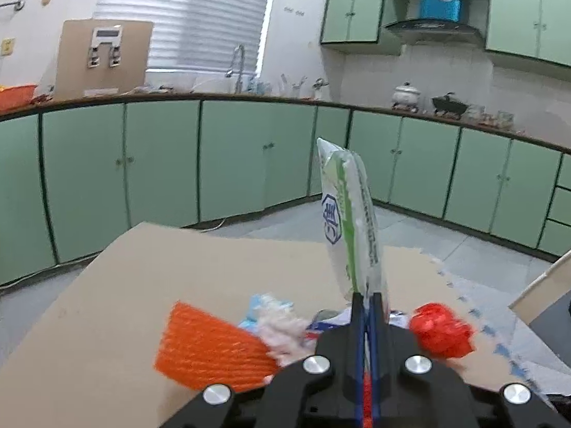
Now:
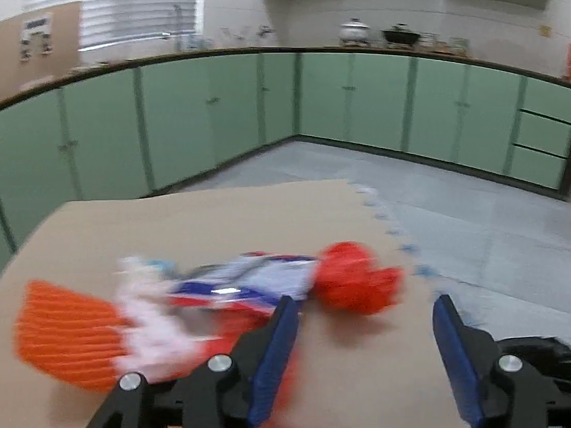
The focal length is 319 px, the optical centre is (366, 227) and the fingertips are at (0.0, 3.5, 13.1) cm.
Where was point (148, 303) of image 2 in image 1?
[285, 335]
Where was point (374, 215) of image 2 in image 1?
[446, 283]
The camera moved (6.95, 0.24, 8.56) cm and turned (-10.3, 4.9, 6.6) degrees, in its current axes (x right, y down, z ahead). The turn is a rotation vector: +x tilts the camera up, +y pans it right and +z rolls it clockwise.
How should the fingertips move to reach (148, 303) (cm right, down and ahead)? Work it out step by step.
Same point in image 1: (285, 335)
Lens distortion: too large to triangulate
Depth by eye ≈ 17.2 cm
Right of the camera ≈ -14.6 cm
Down from the camera ≈ 5.1 cm
From the fingertips = (right, down, depth) − fingertips = (-14.6, 5.1, 17.2) − (0.0, 3.5, 13.1) = (-14.6, 1.6, 4.1) cm
Would the fingertips close on that exact spot? no
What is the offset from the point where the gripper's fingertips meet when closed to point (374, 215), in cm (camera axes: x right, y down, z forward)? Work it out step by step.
Same point in image 1: (446, 283)
Lens distortion: too large to triangulate
Depth by eye ≈ 38.0 cm
Right of the camera = (x − centre x) × depth ÷ focal length = (374 − 366) × 38.0 ÷ 319 = 1.0 cm
Down from the camera = (y − centre y) × depth ÷ focal length = (215 − 227) × 38.0 ÷ 319 = -1.4 cm
From the fingertips = (right, down, depth) − fingertips = (1.0, -1.4, 38.0) − (0.0, 3.5, 13.1) = (1.0, -4.9, 24.9) cm
Would the fingertips close on that exact spot? no
